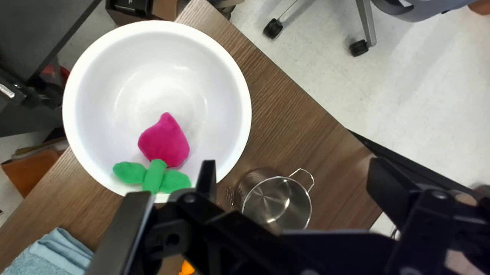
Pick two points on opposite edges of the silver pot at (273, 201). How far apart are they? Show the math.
Actual size ~ 11.2 cm
Edges: (234, 199), (310, 199)
Size in pixels = 310 - 234 = 76 px
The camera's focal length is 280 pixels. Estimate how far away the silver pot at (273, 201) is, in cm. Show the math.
Depth = focal length * actual size / size in pixels = 280 * 11.2 / 76 = 41.3 cm
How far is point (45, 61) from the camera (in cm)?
34.0
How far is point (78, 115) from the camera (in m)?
0.317
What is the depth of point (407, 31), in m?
1.158
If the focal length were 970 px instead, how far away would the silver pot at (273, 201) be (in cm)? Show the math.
Depth = focal length * actual size / size in pixels = 970 * 11.2 / 76 = 142.9 cm
